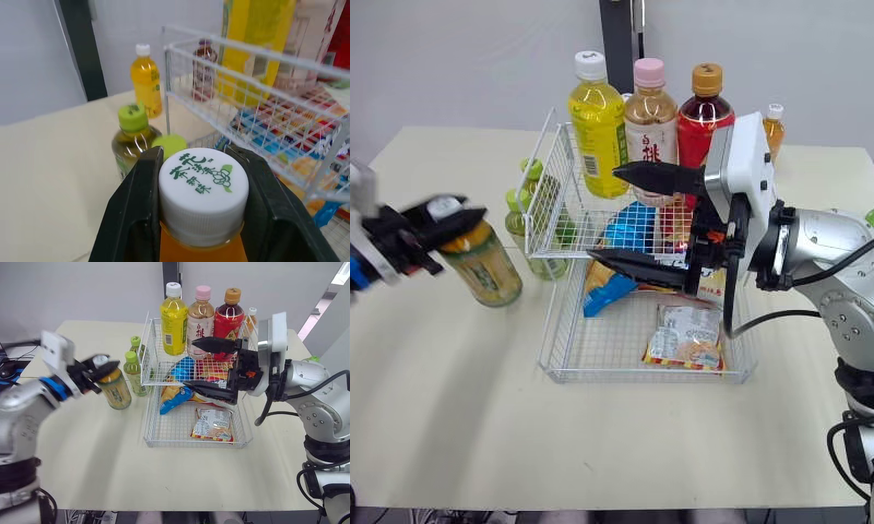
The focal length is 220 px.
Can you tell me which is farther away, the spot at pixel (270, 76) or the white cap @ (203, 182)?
The spot at pixel (270, 76).

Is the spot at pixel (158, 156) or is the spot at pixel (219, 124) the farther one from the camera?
The spot at pixel (219, 124).

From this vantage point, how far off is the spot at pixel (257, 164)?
Approx. 7.8 centimetres.

